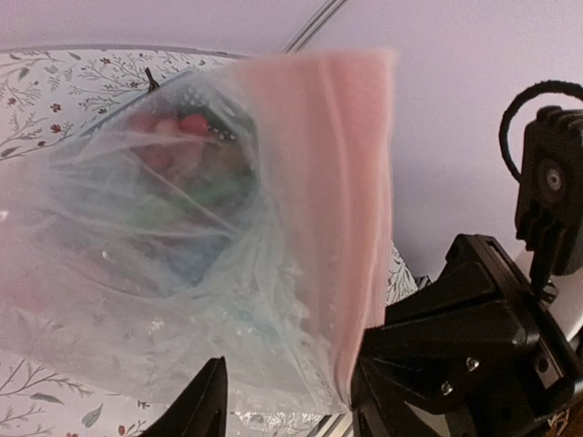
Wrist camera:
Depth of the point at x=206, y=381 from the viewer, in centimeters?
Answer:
7.6 cm
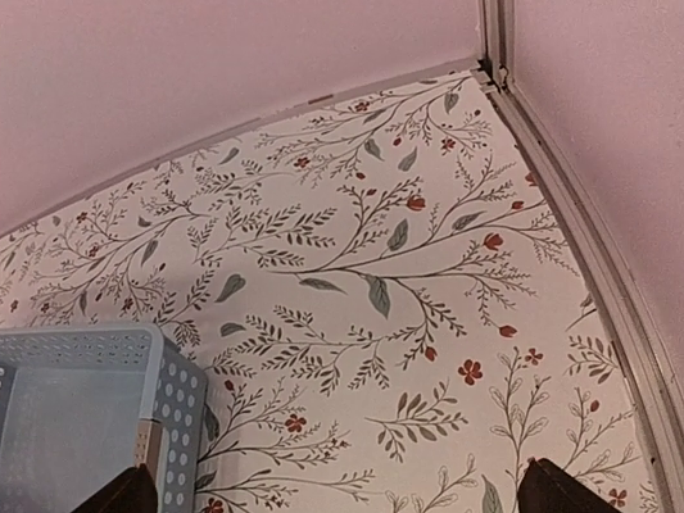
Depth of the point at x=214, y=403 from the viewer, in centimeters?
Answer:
31.6 cm
